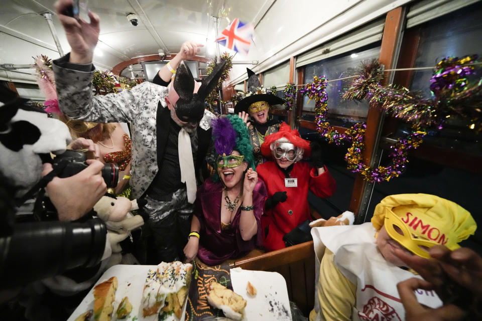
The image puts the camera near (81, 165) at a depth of 52 cm.
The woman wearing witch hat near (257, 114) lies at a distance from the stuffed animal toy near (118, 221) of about 129 cm.
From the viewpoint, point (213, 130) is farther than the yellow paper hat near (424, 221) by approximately 45 cm.
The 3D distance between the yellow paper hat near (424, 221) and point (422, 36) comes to 82 cm.
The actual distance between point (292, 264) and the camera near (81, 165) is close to 93 cm.
